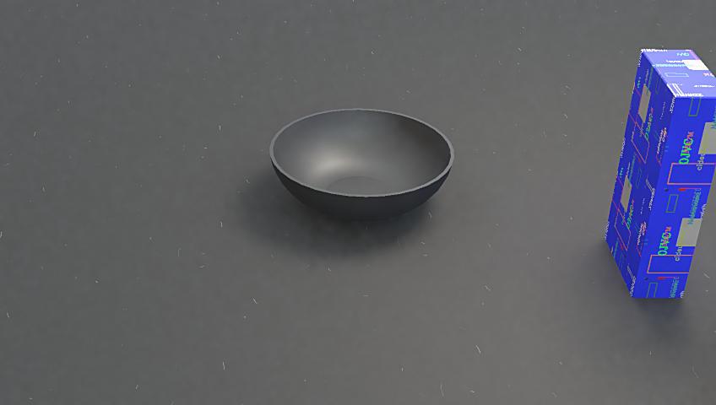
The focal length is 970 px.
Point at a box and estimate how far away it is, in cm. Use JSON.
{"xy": [664, 173], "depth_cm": 70.7}
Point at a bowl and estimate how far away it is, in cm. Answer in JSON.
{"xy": [361, 162], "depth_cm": 92.5}
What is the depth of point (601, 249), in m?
0.826
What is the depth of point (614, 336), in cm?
72.6
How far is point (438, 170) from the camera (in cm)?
87.8
